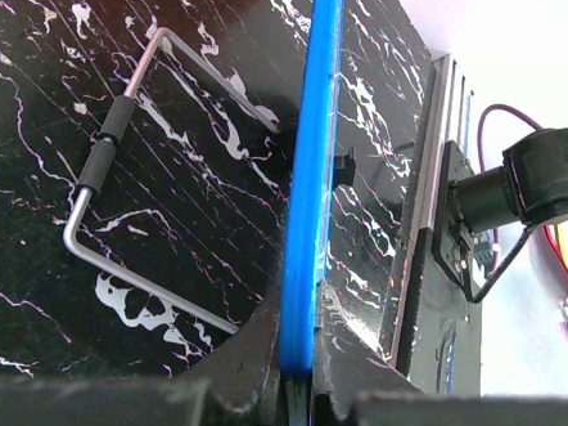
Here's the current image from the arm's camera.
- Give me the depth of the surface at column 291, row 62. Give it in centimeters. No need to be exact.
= 41
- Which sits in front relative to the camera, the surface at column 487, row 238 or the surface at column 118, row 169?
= surface at column 118, row 169
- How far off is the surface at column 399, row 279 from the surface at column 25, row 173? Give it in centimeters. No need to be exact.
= 31
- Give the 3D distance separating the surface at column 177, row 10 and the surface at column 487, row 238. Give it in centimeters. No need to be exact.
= 46
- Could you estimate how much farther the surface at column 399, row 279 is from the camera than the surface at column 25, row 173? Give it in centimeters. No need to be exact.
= 21
